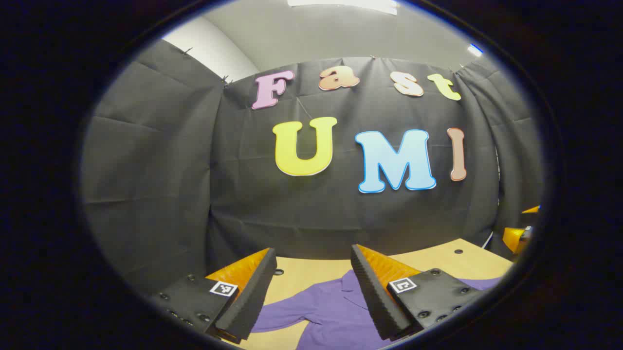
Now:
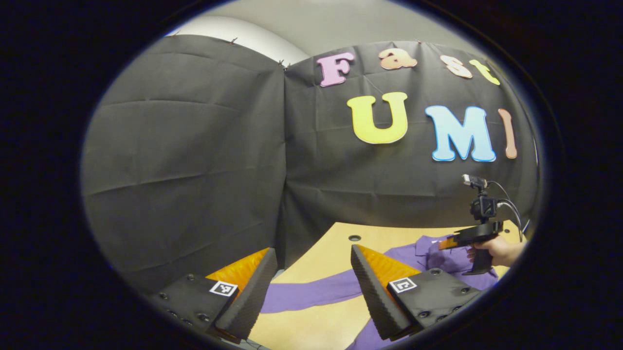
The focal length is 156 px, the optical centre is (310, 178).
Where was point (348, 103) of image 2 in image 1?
[274, 129]
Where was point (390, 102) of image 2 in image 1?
[317, 129]
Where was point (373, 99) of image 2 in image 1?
[299, 125]
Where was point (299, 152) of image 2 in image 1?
[221, 180]
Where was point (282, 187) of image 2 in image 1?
[206, 217]
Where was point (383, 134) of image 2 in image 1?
[305, 166]
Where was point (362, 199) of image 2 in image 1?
[283, 233]
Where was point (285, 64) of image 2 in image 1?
[228, 80]
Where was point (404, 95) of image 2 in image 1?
[334, 120]
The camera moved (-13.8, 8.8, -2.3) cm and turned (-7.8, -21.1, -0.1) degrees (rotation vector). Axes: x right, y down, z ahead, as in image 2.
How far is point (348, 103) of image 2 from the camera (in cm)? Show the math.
Match in image 1: (274, 129)
Lens distortion: too large to triangulate
Estimated depth ≈ 85.6 cm
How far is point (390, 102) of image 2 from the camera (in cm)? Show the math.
Match in image 1: (317, 129)
Lens distortion: too large to triangulate
Estimated depth ≈ 71.0 cm
